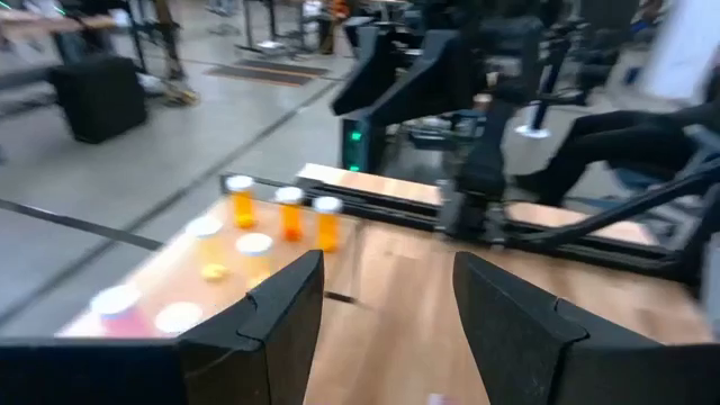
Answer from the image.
Which of these is closer to the viewer: the spot at pixel 653,333 or the spot at pixel 57,114?
Answer:
spot at pixel 653,333
Work out how far the spot at pixel 690,258 is from the camera's viewpoint. Report lengths in centimetres.
Answer:
59.4
How far away does the spot at pixel 461,260 sit from the point where this was shot? Report lengths in centimetres.
Answer:
10.0
how far is the spot at pixel 57,114 from the spot at pixel 461,260 in real life
Report lengths in centimetres.
Answer:
432.3
Check which of the spot at pixel 47,317 and the spot at pixel 375,253 is farther from the camera.
Answer:
spot at pixel 47,317
Along the viewing direction, how far away is the spot at pixel 82,70? Report lengths in centimetres.
Answer:
259.7
